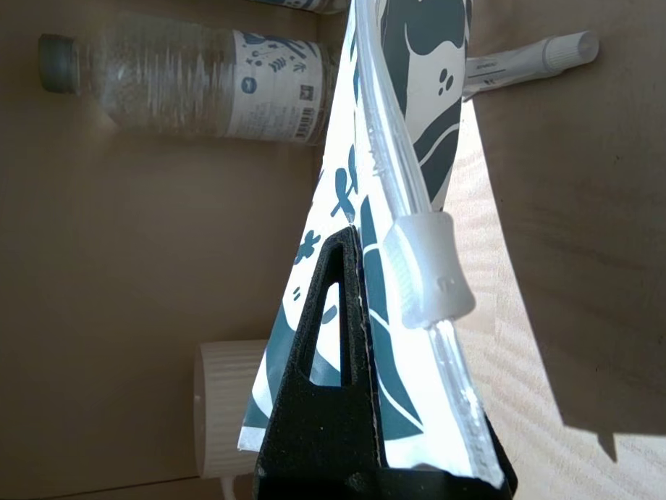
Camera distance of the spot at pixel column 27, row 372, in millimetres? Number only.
337
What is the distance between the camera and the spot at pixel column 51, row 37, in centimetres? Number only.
27.3
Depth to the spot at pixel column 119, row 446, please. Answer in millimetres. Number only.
361
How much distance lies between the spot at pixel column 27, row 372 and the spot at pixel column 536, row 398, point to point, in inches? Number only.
13.6
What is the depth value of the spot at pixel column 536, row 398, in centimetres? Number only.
16.4
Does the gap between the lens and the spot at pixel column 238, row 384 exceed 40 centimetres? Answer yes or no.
no
